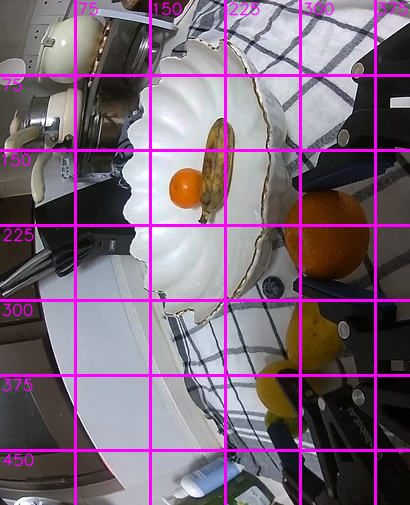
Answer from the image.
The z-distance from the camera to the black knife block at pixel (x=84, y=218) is 413 millimeters.
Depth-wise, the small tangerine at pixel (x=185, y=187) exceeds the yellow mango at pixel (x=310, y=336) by 101 millimeters.
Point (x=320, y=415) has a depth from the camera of 99 millimeters.
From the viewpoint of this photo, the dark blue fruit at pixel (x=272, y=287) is 203 millimeters away.
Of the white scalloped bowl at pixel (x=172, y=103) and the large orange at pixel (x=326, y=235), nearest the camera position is the large orange.
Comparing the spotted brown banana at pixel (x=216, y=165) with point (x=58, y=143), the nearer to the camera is the spotted brown banana at pixel (x=216, y=165).
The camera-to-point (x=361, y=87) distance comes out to 55 millimeters.
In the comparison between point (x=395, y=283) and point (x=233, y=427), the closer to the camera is point (x=395, y=283).
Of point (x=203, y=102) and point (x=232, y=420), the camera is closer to point (x=203, y=102).
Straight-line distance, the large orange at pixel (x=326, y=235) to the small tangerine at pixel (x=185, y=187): 186 millimeters.
